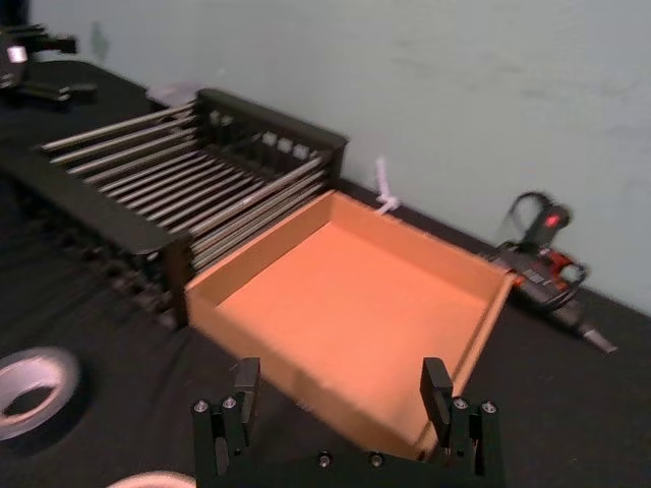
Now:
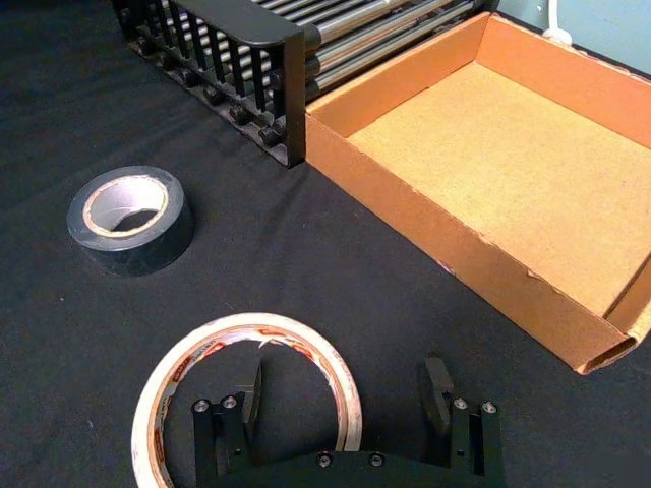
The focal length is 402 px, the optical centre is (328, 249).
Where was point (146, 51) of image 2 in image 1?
[46, 229]
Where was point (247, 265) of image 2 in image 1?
[137, 428]
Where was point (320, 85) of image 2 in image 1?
[198, 266]
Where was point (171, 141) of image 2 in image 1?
[67, 316]
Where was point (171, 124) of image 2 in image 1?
[67, 299]
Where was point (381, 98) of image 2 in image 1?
[252, 264]
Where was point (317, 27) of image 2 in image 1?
[190, 230]
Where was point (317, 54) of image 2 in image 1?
[192, 246]
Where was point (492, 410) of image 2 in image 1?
on the gripper
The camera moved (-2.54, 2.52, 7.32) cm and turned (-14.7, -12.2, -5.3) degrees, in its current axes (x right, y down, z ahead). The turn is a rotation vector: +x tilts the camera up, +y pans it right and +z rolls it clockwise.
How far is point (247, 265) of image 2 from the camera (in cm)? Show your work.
Same point in image 1: (137, 428)
Lens distortion: small
With the camera's turn undone = (137, 428) rotated by (14.7, 12.2, 5.3) degrees = (234, 295)
Disparity in y = 295 - 265 = 30 px
Pixels from centre = 295 - 249 = 46 px
Depth = (focal length × move down - pixels from centre × move ahead) / disparity = (402 × 2.52 - 46 × 7.32) / 30 = (1013.04 - 336.72) / 30 = 676.32 / 30 = 22.5 cm
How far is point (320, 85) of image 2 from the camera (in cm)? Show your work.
Same point in image 1: (198, 266)
Lens distortion: small
With the camera's turn undone = (198, 266) rotated by (14.7, 12.2, 5.3) degrees = (290, 155)
Disparity in y = 155 - 85 = 70 px
Pixels from centre = 155 - 249 = -94 px
Depth = (focal length × move down - pixels from centre × move ahead) / disparity = (402 × 2.52 - (-94) × 7.32) / 70 = (1013.04 - (-688.08)) / 70 = 1701.12 / 70 = 24.3 cm
